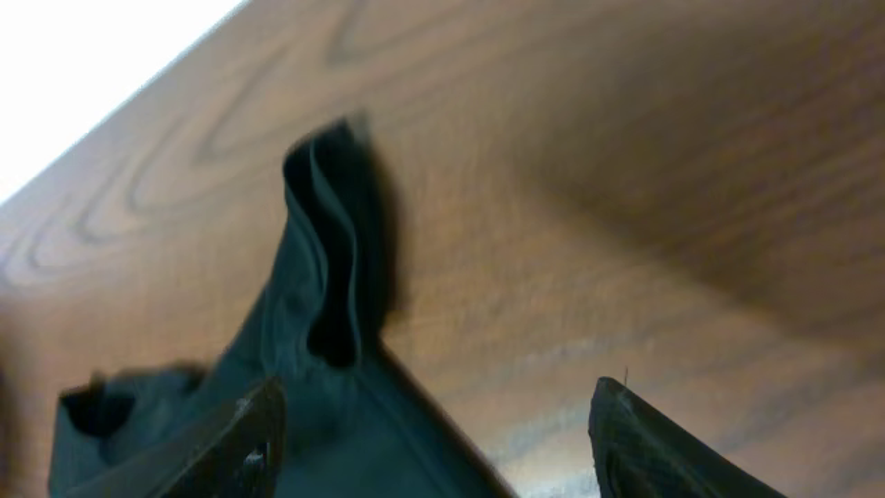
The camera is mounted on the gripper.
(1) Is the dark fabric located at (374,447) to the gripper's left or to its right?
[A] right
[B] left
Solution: [B] left
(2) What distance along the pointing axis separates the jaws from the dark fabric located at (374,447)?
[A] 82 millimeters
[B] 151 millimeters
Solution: [A] 82 millimeters
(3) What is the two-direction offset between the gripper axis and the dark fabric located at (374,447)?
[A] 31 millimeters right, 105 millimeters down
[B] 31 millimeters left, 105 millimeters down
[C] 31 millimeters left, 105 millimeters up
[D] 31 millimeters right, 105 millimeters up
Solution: [B] 31 millimeters left, 105 millimeters down
